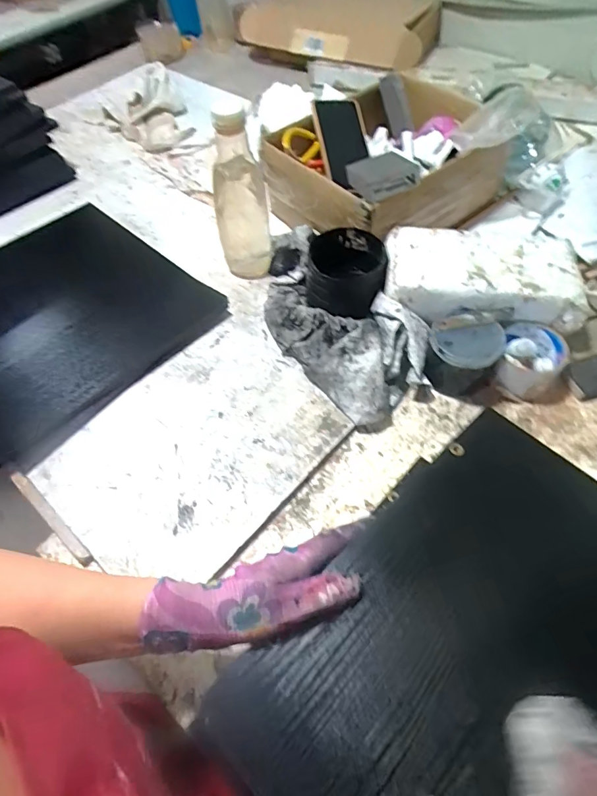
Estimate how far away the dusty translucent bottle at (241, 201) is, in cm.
60.6
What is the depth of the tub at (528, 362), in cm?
55.4
